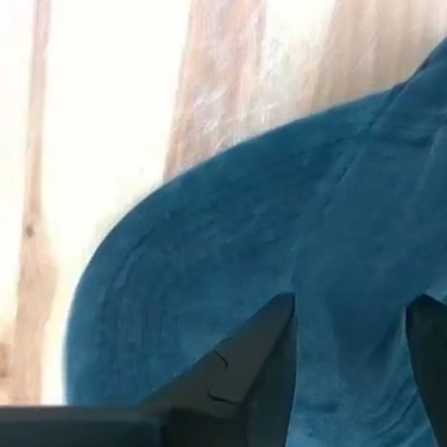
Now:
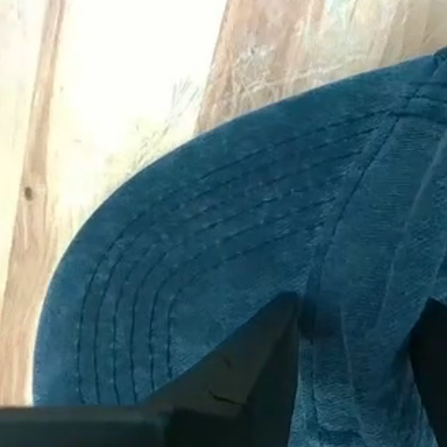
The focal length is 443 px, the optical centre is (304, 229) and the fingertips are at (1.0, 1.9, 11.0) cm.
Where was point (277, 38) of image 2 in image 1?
[226, 83]
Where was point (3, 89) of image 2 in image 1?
[0, 147]
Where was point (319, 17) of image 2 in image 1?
[259, 62]
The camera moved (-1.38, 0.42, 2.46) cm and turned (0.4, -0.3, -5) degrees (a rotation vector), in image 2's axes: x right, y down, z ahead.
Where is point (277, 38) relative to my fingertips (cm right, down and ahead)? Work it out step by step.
Match in image 1: (226, 83)
Lens distortion: small
With the camera's turn undone = (226, 83) rotated by (-0.4, 0.3, 5) degrees = (241, 80)
Shift in y = 80 - 38 = 42 px
Pixels from centre = 80 - 229 = -149 px
Depth = (focal length * move down - pixels from centre * move ahead) / shift = (443 * 0.42 - (-149) * 2.46) / 42 = (186.06 - (-366.54)) / 42 = 552.6 / 42 = 13.2 cm
Right of the camera = (x - centre x) * depth / focal length = (277 - 304) * 13.2 / 443 = -0.8 cm
Down from the camera = (y - centre y) * depth / focal length = (38 - 229) * 13.2 / 443 = -5.7 cm
Offset = (right, down, depth) - fingertips = (-0.8, -5.7, 13.2) - (1.0, 1.9, 11.0) = (-1.8, -7.6, 2.2) cm
Between the fingers? no
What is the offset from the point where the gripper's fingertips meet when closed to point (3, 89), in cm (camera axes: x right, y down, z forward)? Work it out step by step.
Match in image 1: (0, 147)
Lens distortion: small
With the camera's turn undone = (0, 147) rotated by (-0.4, 0.3, 5) degrees = (12, 125)
Shift in y = 125 - 89 = 36 px
Pixels from centre = 125 - 229 = -104 px
Depth = (focal length * move down - pixels from centre * move ahead) / shift = (443 * 0.42 - (-104) * 2.46) / 36 = (186.06 - (-255.84)) / 36 = 441.9 / 36 = 12.3 cm
Right of the camera = (x - centre x) * depth / focal length = (3 - 304) * 12.3 / 443 = -8.4 cm
Down from the camera = (y - centre y) * depth / focal length = (89 - 229) * 12.3 / 443 = -3.9 cm
Offset = (right, down, depth) - fingertips = (-8.4, -3.9, 12.3) - (1.0, 1.9, 11.0) = (-9.4, -5.8, 1.3) cm
Between the fingers? no
